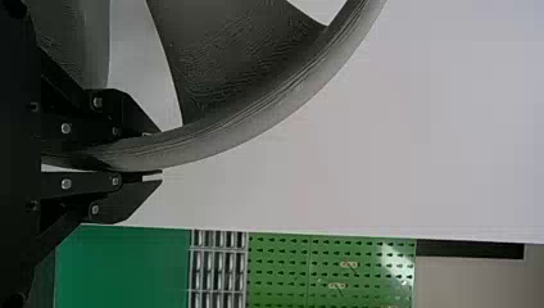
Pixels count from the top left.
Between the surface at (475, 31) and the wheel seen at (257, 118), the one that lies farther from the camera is the surface at (475, 31).
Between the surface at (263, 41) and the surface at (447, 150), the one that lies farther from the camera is the surface at (447, 150).
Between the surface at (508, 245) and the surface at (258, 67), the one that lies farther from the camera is the surface at (508, 245).
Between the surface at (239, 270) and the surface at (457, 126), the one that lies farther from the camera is the surface at (239, 270).
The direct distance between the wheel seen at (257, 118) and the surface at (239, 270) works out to 1066mm.
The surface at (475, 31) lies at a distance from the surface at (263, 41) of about 386mm.
